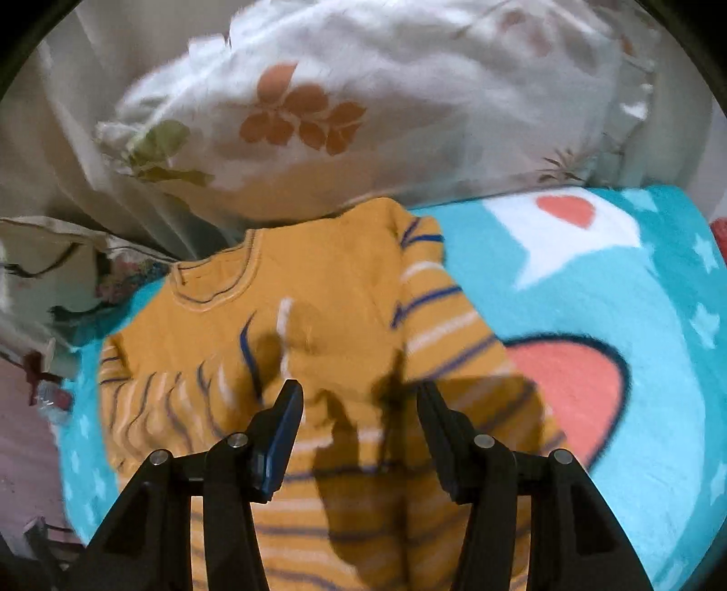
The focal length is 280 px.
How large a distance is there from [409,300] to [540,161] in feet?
0.564

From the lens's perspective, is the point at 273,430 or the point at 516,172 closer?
the point at 273,430

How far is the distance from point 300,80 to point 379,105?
0.051 meters

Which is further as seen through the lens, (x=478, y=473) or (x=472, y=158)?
(x=472, y=158)

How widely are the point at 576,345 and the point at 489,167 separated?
0.491 ft

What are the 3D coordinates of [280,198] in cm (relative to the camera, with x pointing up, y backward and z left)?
(9.7, -21.7, 6.7)

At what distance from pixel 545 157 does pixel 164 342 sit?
0.409 m

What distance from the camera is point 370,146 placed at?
0.551 feet

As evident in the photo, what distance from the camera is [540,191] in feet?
0.658

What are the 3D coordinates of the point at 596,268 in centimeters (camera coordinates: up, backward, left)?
(3.4, -15.5, -18.2)

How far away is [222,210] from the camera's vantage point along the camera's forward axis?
234mm

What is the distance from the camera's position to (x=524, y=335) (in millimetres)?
163

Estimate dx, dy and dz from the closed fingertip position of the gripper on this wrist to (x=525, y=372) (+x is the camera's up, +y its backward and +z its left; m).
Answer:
(-0.002, -0.024, -0.106)

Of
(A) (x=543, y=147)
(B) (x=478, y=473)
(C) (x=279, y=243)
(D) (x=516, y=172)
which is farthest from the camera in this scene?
(C) (x=279, y=243)

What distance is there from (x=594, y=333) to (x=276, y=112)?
25.5cm

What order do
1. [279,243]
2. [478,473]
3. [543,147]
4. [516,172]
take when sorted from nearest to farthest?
[478,473] < [543,147] < [516,172] < [279,243]

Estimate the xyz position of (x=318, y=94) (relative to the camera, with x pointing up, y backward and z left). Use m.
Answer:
(0.130, -0.127, 0.024)

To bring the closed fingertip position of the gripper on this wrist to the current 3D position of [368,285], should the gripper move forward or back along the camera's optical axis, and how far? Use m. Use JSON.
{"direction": "forward", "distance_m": 0.064}

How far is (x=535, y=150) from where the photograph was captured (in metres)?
0.161

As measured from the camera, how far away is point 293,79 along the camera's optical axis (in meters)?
0.118

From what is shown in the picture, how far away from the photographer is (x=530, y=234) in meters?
0.187

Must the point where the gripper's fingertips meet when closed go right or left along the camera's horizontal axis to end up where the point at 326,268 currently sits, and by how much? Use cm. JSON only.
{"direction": "left", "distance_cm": 2.8}

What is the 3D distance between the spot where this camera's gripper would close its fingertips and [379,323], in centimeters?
5.7

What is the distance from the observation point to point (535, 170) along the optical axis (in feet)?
0.603

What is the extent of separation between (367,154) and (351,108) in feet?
0.134

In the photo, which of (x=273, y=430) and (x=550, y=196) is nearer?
(x=273, y=430)

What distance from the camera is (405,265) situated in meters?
0.183
